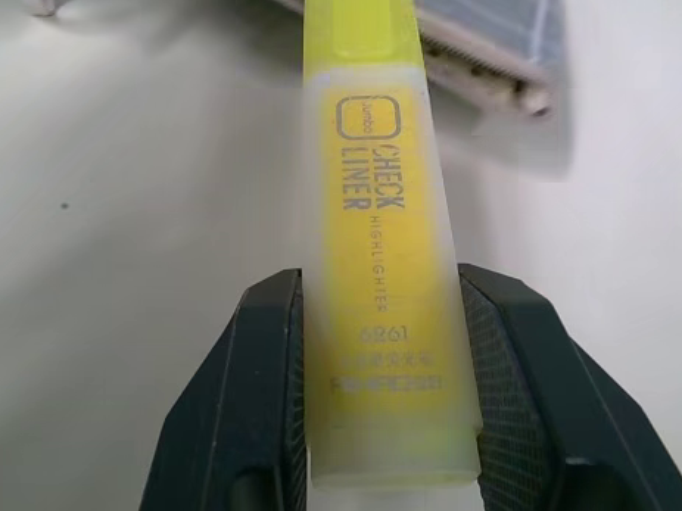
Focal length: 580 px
- Which is nearer in depth, the surface at (405,405) or the surface at (351,89)?
= surface at (405,405)
- nearer the camera? the surface at (582,423) or the surface at (376,339)
= surface at (582,423)
- Out of the surface at (302,274) and the surface at (285,404), which one is the farther away?
= surface at (302,274)
